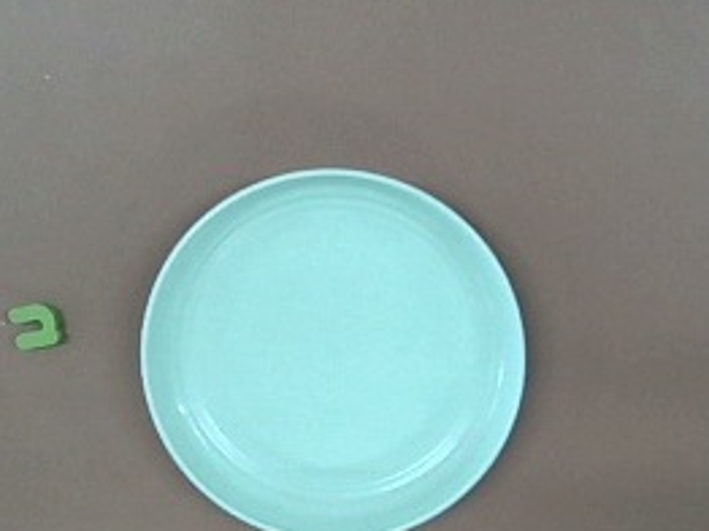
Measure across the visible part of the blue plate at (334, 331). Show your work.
Real size ≈ 19.7 cm
Opposite edges: (142, 356), (523, 356)
Size in pixels = 523 - 142 = 381 px
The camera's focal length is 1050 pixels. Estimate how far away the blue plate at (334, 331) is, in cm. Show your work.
Distance from the camera = focal length * real size / size in pixels = 1050 * 19.7 / 381 = 54.3 cm
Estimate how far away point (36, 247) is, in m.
0.557
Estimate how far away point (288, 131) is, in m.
0.541
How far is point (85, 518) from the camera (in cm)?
59.0
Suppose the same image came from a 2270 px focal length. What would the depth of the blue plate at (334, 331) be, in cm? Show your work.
Distance from the camera = focal length * real size / size in pixels = 2270 * 19.7 / 381 = 117.4 cm
